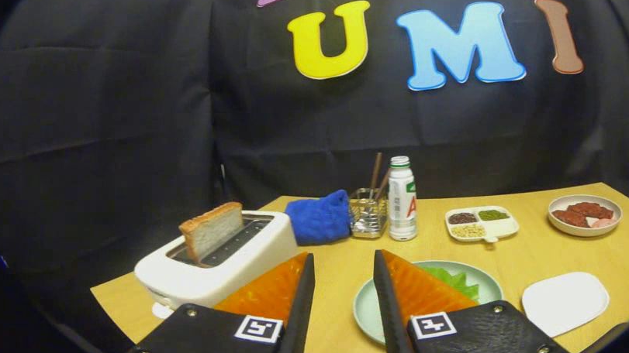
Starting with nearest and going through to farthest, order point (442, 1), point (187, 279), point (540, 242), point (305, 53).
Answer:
point (187, 279) < point (540, 242) < point (442, 1) < point (305, 53)

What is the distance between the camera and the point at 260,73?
878 millimetres

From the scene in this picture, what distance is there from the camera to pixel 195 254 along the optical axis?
0.776ft

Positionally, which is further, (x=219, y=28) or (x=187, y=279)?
(x=219, y=28)

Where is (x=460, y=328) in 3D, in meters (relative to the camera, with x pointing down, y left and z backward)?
(0.059, -0.044, -0.057)

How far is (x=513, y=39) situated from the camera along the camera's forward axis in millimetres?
448

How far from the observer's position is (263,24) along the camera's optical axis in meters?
0.825

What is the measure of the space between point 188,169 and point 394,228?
2.777ft

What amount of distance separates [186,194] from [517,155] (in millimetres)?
1203

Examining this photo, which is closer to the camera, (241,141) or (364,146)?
(364,146)

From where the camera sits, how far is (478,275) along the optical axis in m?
0.295

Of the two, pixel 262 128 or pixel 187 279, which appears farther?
pixel 262 128

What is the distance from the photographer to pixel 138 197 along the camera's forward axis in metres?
0.771

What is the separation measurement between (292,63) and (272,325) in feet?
2.959

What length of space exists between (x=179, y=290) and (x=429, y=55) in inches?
31.36

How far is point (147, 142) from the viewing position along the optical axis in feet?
2.602

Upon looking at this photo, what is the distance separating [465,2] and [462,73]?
0.286 meters

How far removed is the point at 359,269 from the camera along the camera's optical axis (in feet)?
1.455

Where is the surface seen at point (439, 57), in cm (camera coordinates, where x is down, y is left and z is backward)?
(-38.6, -34.9, -58.3)

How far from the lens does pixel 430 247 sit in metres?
0.465

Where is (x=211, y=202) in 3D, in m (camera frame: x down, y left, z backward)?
(0.142, 0.470, -1.087)

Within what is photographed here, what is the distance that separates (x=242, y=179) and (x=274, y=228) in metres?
0.803

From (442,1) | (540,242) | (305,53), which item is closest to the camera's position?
(540,242)
